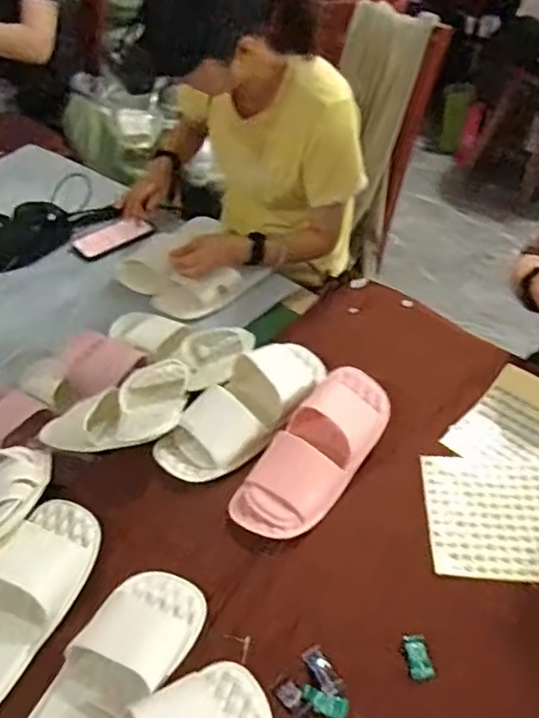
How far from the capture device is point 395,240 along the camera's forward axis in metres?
2.340

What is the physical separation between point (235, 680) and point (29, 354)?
685 mm

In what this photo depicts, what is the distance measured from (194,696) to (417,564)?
0.908 ft

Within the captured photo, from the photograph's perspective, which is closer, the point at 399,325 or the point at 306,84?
the point at 399,325

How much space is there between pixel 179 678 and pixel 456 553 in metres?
0.327

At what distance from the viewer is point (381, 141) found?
56.84 inches

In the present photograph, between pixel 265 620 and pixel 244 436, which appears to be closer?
pixel 265 620

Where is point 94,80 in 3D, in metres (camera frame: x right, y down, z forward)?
(-0.482, -0.754, 1.750)

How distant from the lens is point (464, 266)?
234.5cm

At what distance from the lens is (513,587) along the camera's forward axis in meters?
0.659

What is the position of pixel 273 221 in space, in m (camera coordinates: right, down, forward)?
(0.006, -0.263, 1.237)

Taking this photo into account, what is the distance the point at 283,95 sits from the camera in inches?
43.92

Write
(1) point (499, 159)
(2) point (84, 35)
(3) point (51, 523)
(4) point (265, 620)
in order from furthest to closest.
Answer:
(1) point (499, 159)
(2) point (84, 35)
(3) point (51, 523)
(4) point (265, 620)

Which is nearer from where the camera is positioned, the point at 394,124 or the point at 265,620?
the point at 265,620

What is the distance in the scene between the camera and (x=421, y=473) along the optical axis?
2.479 ft

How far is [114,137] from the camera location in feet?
5.276

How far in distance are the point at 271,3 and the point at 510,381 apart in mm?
725

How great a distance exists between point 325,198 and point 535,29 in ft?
5.909

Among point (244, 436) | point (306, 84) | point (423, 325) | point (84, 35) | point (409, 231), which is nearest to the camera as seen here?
point (244, 436)

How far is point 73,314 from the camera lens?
3.747ft

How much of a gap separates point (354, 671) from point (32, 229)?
1.034 meters

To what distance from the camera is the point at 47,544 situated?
2.060 ft

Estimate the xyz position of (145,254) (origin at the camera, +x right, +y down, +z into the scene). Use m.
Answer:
(-0.256, -0.209, 1.283)
